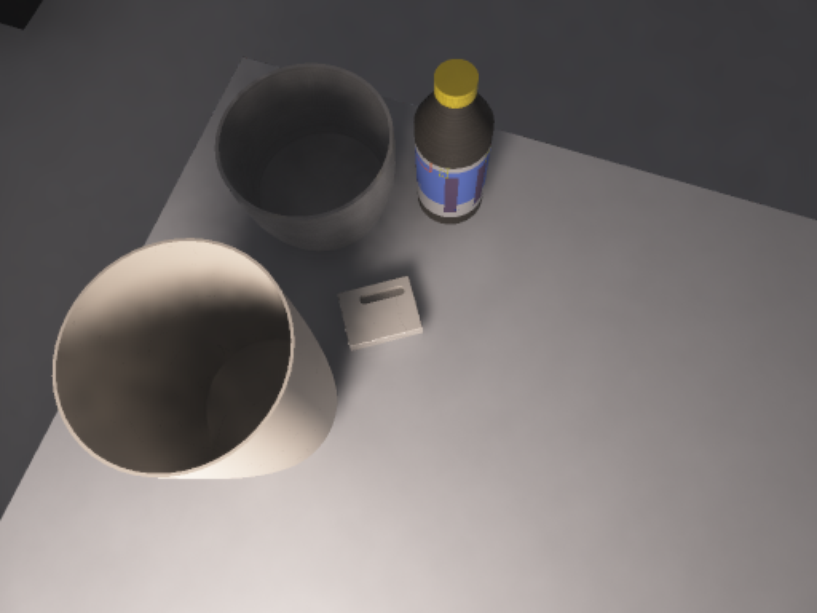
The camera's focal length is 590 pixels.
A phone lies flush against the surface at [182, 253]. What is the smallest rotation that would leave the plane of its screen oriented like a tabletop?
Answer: 90°
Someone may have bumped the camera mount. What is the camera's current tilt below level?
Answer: 73°
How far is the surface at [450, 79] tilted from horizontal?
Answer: 0°
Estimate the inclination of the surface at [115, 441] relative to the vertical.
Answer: 0°
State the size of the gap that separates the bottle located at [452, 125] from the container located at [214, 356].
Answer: 154 millimeters
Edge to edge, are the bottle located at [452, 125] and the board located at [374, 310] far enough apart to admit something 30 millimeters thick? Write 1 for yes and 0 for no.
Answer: 1
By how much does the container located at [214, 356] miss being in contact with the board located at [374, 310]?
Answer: 23 millimeters
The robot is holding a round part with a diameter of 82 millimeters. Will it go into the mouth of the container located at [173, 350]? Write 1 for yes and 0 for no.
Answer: 1
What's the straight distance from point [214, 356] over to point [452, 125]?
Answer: 268 millimeters
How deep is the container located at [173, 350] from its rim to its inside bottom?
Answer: 197 millimeters
